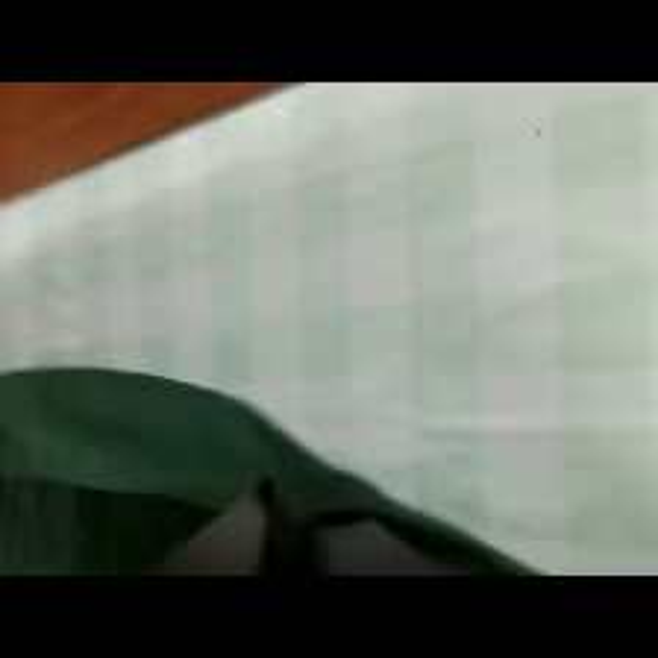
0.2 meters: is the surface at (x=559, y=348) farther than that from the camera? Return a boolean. true
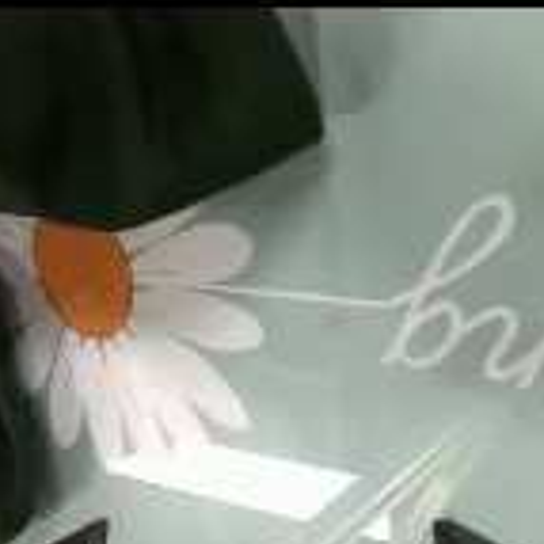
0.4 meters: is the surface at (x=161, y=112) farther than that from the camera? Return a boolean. false
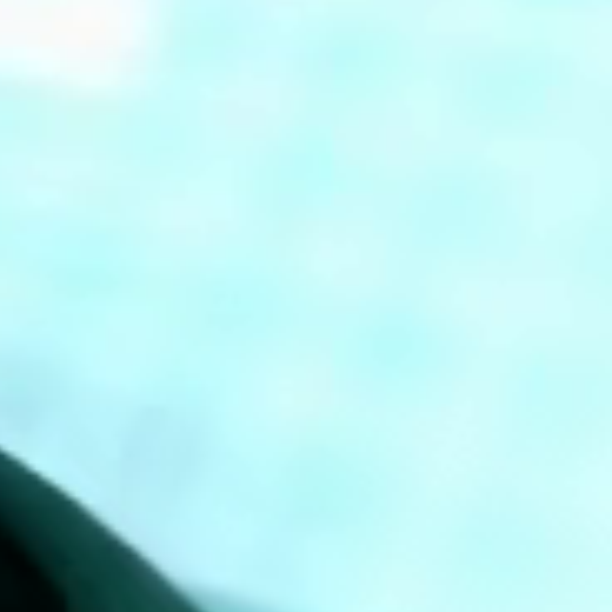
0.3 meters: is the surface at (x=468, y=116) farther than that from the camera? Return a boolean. true
